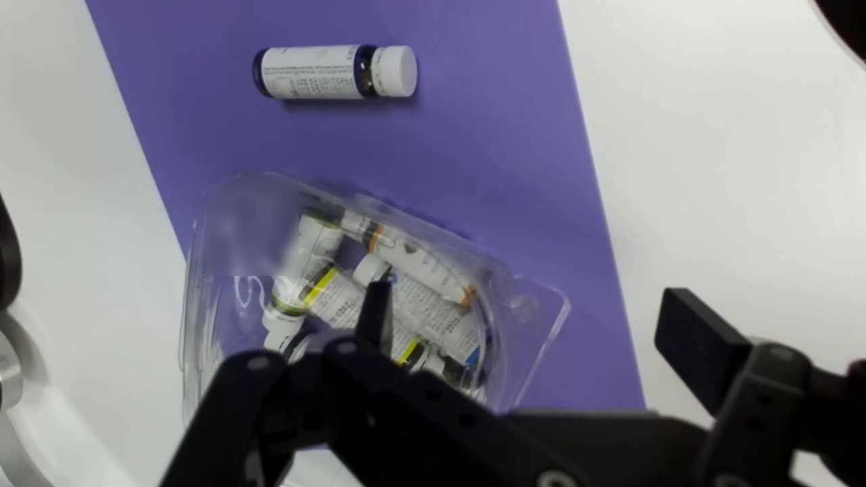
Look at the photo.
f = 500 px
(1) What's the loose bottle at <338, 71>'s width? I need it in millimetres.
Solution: Maybe 24 mm.
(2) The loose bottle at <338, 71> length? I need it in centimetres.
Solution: 8.1 cm, roughly.
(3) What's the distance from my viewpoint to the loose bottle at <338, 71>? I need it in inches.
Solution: 8.9 in from the camera.
